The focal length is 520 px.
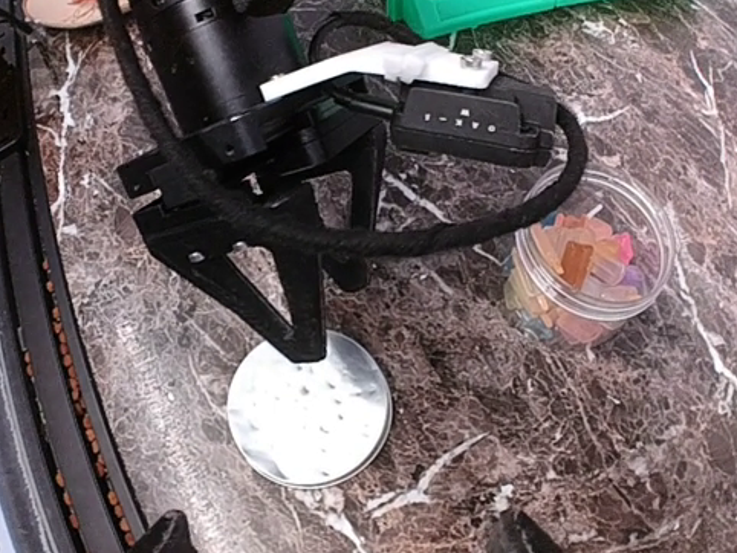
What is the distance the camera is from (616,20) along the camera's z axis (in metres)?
0.398

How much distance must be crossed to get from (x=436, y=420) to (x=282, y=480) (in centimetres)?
8.4

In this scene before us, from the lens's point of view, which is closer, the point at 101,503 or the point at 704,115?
the point at 101,503

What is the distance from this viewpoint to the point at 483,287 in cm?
29.4

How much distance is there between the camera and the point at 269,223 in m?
0.145

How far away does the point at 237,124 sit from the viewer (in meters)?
0.146

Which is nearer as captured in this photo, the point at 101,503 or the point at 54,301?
the point at 101,503

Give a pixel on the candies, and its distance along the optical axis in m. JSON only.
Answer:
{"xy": [584, 261], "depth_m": 0.251}

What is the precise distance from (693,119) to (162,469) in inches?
17.34

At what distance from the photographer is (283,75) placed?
16.4cm

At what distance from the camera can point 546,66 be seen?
1.212ft

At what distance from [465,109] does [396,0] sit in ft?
0.859

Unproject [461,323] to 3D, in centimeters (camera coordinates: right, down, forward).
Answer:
(5.1, 2.6, 28.5)

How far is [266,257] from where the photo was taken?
306mm

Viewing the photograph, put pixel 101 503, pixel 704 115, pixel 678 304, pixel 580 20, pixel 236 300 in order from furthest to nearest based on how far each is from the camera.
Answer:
pixel 580 20 → pixel 704 115 → pixel 678 304 → pixel 101 503 → pixel 236 300

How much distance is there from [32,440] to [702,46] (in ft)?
2.001

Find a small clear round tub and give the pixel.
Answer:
(526, 295)

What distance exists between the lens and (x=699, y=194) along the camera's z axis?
0.318 m

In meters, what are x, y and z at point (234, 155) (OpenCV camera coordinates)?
(-0.040, -0.036, 0.150)
